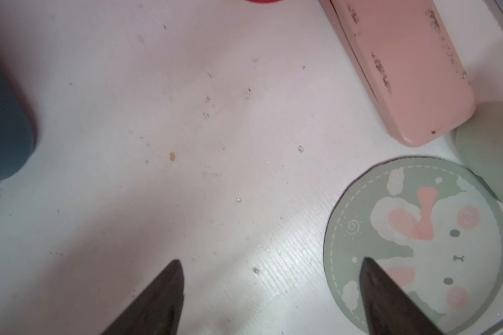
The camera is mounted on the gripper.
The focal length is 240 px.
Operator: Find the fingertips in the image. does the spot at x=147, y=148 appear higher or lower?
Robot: Higher
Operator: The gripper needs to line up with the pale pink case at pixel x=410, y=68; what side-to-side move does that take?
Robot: Right: 11.1 cm
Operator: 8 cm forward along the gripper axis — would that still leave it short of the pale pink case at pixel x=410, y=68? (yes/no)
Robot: Yes
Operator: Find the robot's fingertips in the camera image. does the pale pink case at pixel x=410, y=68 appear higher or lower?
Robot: Higher
